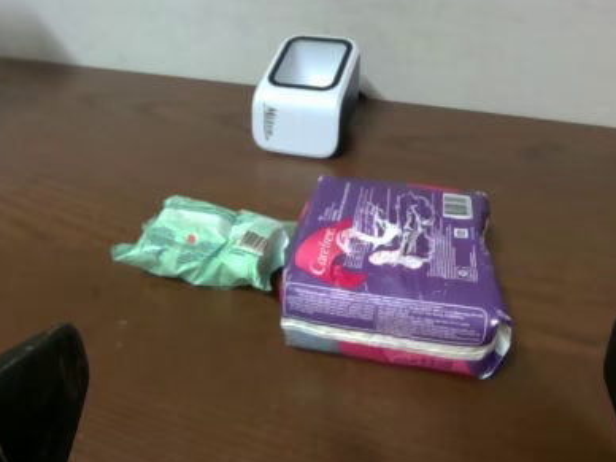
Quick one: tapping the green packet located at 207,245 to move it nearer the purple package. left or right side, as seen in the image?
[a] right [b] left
[b]
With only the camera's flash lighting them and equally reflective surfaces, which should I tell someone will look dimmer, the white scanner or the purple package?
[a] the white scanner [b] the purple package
[a]
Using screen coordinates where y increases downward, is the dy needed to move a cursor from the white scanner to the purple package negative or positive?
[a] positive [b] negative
[a]
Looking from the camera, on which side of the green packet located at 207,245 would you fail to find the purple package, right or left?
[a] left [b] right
[a]
